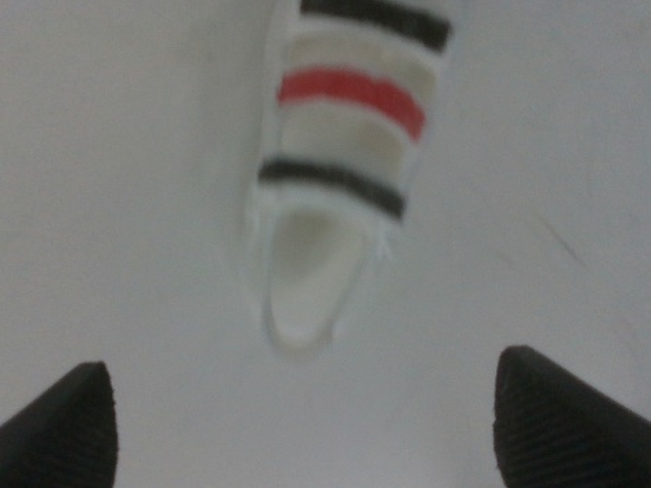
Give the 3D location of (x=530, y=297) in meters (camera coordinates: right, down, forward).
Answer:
(0.067, 0.018, 0.212)

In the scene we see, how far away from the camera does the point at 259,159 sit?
200 mm

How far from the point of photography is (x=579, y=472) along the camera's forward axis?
0.093 metres

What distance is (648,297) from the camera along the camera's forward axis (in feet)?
0.695

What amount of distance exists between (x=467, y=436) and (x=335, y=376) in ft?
0.171

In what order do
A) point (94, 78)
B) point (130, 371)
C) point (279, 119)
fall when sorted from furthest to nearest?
point (130, 371)
point (94, 78)
point (279, 119)

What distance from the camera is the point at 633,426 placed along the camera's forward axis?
9.1 centimetres

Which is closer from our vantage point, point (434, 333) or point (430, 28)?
point (430, 28)

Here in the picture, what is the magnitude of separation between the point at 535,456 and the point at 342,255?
0.087 metres

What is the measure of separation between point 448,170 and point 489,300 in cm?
4.7

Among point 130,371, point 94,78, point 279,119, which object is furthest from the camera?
point 130,371

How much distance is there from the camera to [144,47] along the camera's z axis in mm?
190

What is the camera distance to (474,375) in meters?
0.220

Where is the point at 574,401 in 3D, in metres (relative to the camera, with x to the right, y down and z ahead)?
(0.037, 0.024, 0.097)

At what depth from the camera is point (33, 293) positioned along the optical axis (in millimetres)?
214

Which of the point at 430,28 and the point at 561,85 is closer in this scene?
the point at 430,28

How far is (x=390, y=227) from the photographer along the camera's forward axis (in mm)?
166

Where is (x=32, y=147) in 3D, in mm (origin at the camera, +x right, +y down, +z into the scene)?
(-95, -31, 199)

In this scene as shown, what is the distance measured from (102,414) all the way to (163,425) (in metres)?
0.127

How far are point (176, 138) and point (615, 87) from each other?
135 mm

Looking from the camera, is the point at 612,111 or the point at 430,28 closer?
the point at 430,28

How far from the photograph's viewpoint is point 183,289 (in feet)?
0.699

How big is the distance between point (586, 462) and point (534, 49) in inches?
5.34
